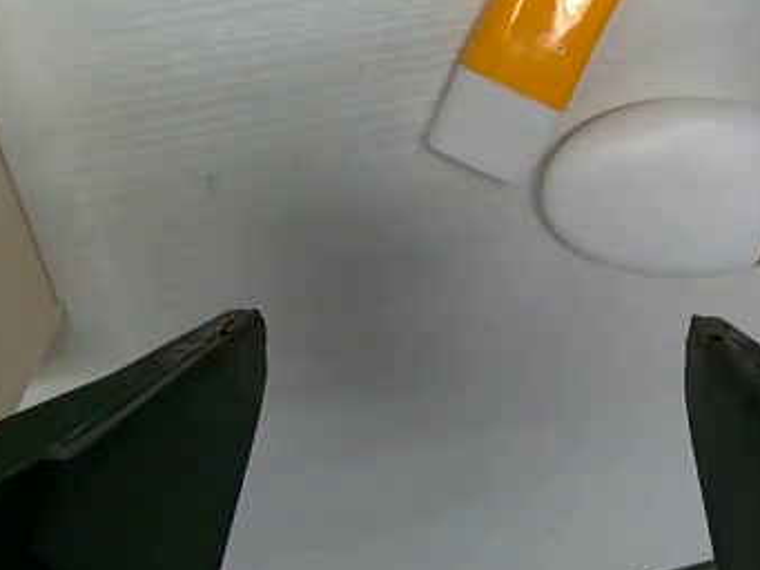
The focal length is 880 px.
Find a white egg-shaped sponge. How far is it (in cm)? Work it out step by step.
Position in the image: (665, 185)
Opposite edges: (686, 99), (686, 277)
Span in the image = 277 - 99 = 178 px
Physical span ≈ 5.9 cm
Depth = focal length × physical span / span in the image = 880 × 5.9 / 178 = 29.2 cm
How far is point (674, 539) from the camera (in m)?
0.37
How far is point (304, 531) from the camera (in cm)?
32.4
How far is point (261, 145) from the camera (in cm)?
27.0
